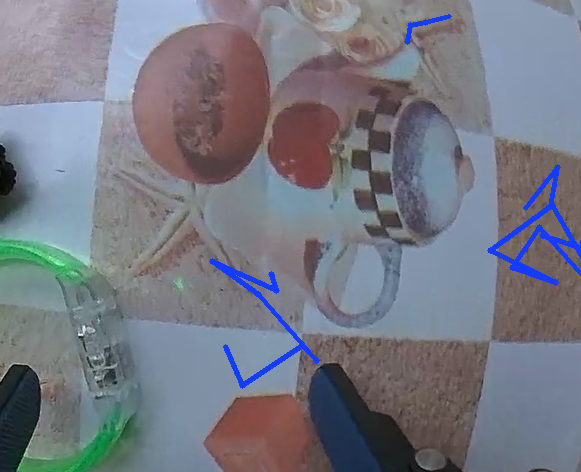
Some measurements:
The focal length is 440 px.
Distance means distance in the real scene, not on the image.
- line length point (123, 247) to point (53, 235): 2 centimeters
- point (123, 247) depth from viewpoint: 12 centimeters
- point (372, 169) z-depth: 13 centimeters
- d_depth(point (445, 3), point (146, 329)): 2 centimeters
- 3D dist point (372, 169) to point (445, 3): 7 centimeters
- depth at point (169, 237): 12 centimeters
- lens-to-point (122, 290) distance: 12 centimeters
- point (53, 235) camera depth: 12 centimeters
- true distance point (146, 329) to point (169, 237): 3 centimeters
